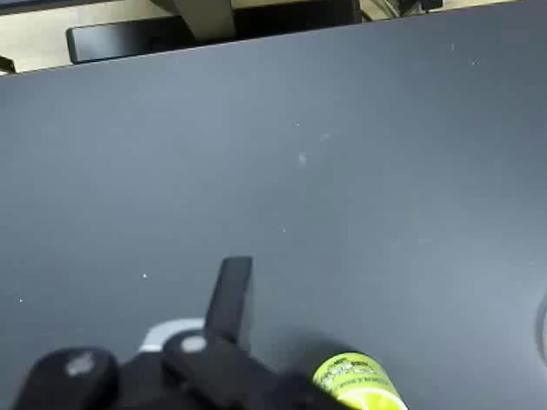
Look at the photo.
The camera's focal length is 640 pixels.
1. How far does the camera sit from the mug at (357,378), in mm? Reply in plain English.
The mug at (357,378) is at a depth of 568 mm.
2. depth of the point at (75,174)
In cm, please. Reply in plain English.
The camera sees the point at (75,174) at a depth of 62.1 cm.
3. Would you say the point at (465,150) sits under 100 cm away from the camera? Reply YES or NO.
YES.
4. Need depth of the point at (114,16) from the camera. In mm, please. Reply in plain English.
In camera coordinates, the point at (114,16) has a depth of 1297 mm.
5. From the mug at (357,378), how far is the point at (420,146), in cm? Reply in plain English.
The estimated distance from the point at (420,146) to the mug at (357,378) is 23.2 cm.
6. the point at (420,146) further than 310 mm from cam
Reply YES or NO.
YES.
